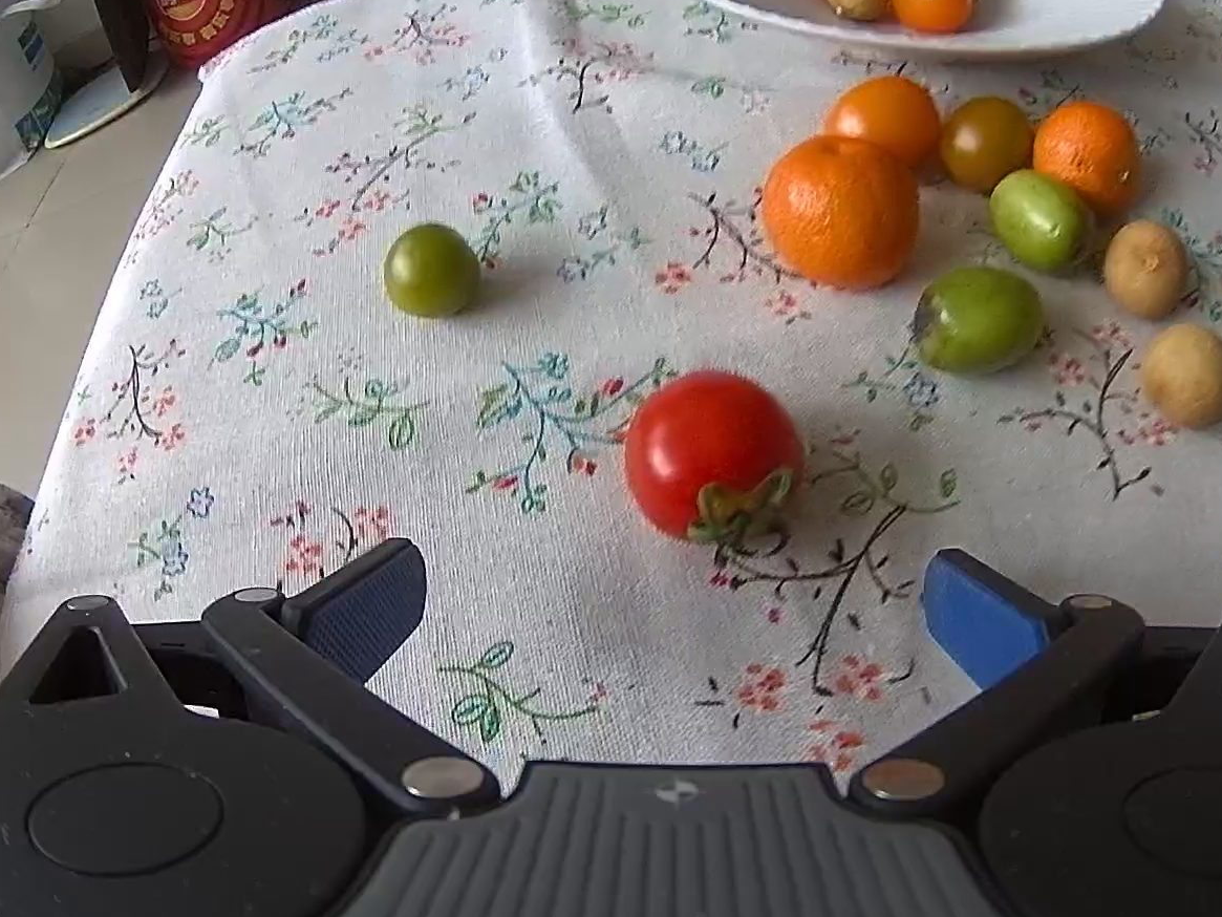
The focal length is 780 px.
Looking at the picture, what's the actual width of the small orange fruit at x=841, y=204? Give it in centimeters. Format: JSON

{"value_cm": 4.1}

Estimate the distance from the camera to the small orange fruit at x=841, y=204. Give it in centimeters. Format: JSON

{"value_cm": 18.8}

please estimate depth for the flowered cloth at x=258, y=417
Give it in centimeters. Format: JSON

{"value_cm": 20.2}

